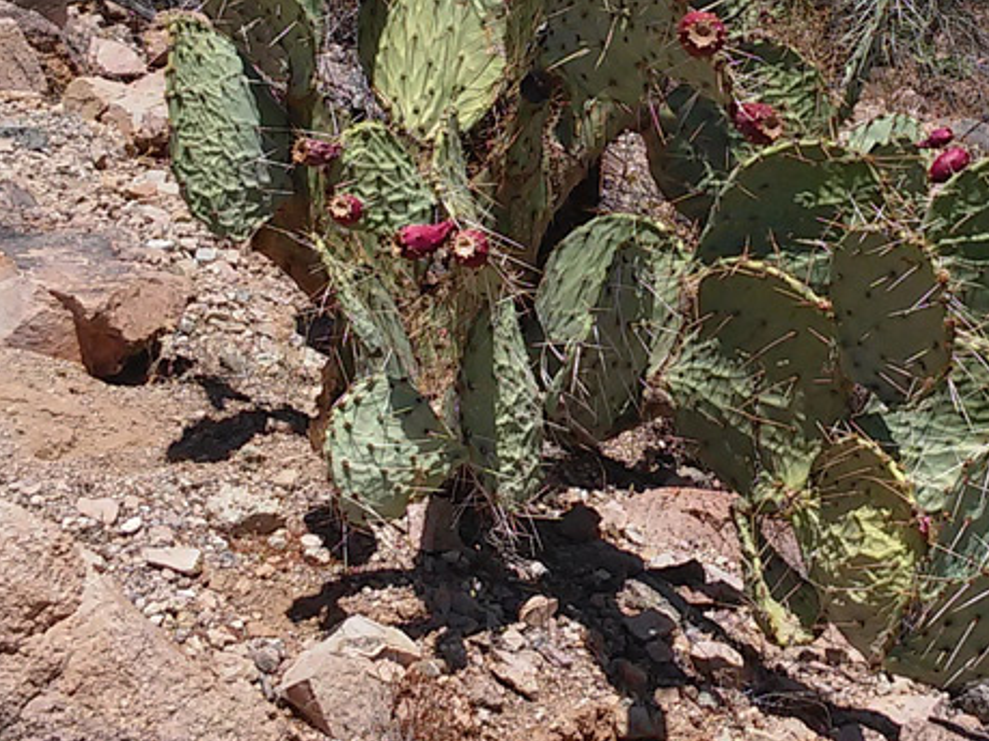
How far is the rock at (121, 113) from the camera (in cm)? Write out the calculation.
Opposite edges: (61, 104), (166, 104)
Actual size ≈ 33.3 cm
Size in the image = 166 - 61 = 105 px
Focal length ≈ 2120 px
Distance = focal length * actual size / size in the image = 2120 * 33.3 / 105 = 672.3 cm
